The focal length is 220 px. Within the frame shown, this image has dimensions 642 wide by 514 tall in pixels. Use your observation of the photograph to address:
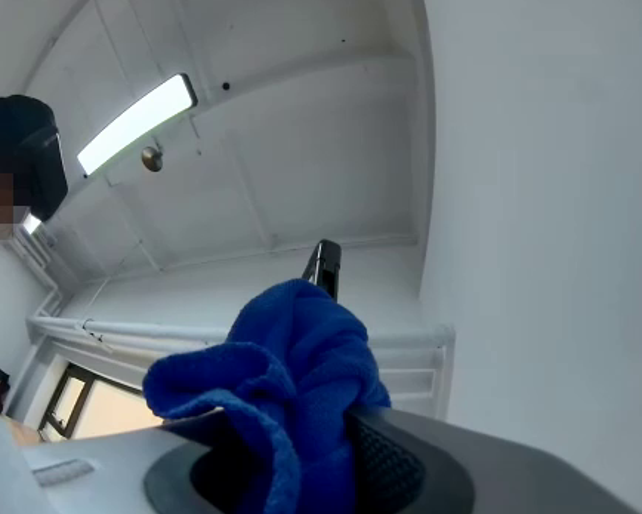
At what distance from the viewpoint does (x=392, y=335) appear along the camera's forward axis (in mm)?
811

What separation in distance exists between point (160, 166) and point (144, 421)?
2.356 metres

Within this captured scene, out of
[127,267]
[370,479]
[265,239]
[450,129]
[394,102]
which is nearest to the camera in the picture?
[370,479]

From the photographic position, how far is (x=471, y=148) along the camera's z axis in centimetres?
58.6

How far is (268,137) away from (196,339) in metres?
1.505

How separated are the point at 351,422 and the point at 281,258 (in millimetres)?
2004

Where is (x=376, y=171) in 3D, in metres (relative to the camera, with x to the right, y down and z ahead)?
(0.436, -0.681, 1.738)

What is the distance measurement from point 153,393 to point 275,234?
2.140 m

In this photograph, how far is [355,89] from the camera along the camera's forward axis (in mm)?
1401

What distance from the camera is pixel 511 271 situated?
1.455 ft

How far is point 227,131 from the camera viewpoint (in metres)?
1.602

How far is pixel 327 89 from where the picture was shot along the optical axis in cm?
141.2

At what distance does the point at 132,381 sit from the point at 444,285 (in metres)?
2.651

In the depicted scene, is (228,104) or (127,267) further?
(127,267)

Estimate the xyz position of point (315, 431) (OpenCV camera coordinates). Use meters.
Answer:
(-0.001, 0.075, 0.079)

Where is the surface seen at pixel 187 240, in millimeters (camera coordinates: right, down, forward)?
(-1474, -217, 2266)

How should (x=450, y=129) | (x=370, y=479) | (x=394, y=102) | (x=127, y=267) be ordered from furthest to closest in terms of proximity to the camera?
(x=127, y=267) → (x=394, y=102) → (x=450, y=129) → (x=370, y=479)

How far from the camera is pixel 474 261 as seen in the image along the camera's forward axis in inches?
25.47

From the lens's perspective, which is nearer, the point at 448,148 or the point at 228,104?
the point at 448,148

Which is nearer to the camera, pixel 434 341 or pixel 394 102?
pixel 434 341

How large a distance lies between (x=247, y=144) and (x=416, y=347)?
5.855 ft

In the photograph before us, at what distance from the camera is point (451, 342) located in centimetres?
76.8

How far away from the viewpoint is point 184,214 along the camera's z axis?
6.802ft
